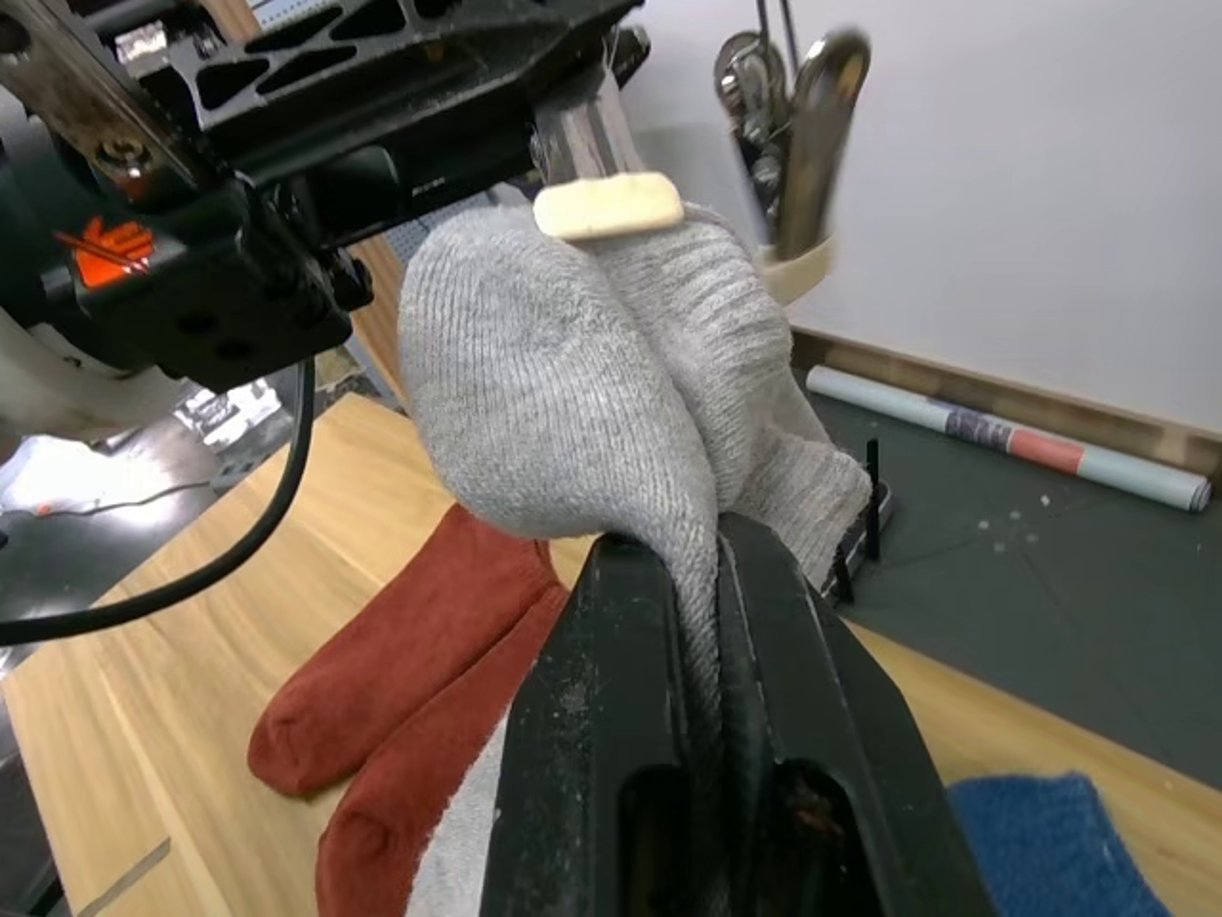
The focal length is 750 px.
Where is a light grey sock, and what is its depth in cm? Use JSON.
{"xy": [690, 285], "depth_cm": 10.7}
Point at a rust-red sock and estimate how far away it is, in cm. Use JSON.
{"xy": [472, 581], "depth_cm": 38.9}
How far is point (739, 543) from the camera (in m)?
0.08
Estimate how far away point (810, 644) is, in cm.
6.7
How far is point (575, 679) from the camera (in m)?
0.07
